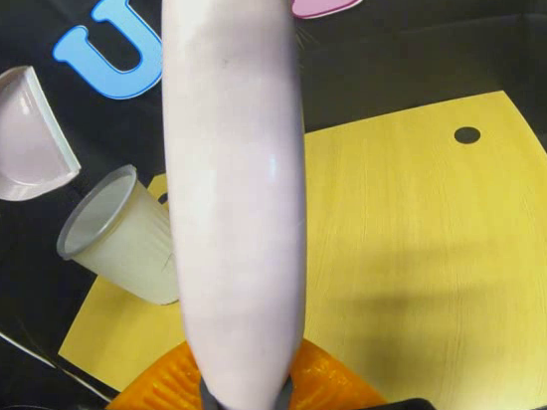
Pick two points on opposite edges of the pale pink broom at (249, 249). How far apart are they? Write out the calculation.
Real size ≈ 3.9 cm
Edges: (173, 254), (305, 246)
Size in the image = sqrt((305 - 173)^2 + (254 - 246)^2) = 132 px
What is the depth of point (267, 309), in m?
0.084
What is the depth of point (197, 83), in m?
0.074
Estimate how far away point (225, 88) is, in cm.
7.2
